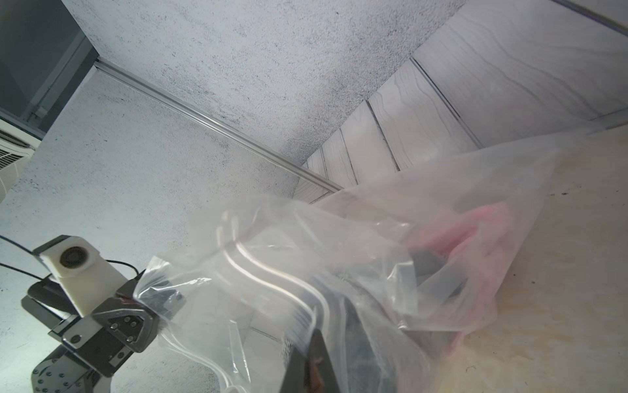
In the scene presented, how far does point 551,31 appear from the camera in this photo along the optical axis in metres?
0.261

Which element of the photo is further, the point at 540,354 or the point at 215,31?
the point at 215,31

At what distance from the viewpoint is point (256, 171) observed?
80.2cm

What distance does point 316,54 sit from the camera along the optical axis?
1.354ft

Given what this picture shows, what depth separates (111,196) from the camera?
643 millimetres

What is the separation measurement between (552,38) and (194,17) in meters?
0.560

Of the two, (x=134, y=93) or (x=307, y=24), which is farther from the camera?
(x=134, y=93)

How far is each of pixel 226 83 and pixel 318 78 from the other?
254mm

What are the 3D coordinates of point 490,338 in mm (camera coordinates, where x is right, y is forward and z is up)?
(259, 315, -177)

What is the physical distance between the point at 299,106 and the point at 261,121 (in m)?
0.169

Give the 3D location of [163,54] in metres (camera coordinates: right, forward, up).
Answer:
(-0.362, 0.541, 0.347)

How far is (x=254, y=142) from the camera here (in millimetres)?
775

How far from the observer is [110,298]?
239 mm

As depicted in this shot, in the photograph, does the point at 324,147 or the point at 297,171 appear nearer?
the point at 324,147

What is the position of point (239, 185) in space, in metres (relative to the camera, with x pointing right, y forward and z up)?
(-0.250, 0.779, 0.066)

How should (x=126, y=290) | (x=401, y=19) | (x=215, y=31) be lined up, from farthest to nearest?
(x=215, y=31), (x=401, y=19), (x=126, y=290)

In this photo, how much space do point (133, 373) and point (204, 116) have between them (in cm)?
76.8

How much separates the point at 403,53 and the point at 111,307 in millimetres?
507

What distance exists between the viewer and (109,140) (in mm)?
655

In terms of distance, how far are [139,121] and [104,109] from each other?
0.090 m

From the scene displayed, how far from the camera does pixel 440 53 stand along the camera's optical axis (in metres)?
0.338

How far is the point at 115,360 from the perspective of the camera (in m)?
0.235

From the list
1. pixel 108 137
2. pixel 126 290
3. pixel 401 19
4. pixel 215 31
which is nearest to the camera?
pixel 126 290
